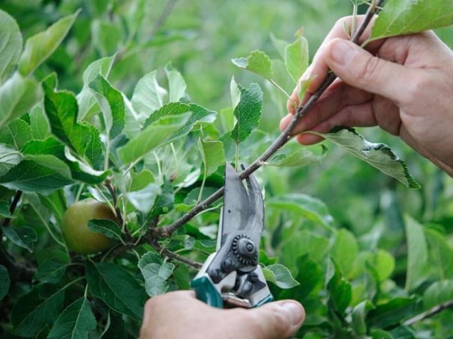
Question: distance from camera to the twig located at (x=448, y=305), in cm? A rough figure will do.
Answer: The z-distance from the camera to the twig located at (x=448, y=305) is 92 centimeters.

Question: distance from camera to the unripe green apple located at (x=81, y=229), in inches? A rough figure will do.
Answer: Seen from the camera, the unripe green apple located at (x=81, y=229) lies at a depth of 29 inches.

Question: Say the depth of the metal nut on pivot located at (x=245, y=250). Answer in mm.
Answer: The metal nut on pivot located at (x=245, y=250) sits 679 millimeters from the camera.

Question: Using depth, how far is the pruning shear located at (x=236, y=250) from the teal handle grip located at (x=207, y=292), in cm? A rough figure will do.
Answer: The pruning shear located at (x=236, y=250) and the teal handle grip located at (x=207, y=292) sit about 4 centimeters from each other.

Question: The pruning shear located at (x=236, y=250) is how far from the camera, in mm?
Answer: The camera sees the pruning shear located at (x=236, y=250) at a depth of 680 millimeters.

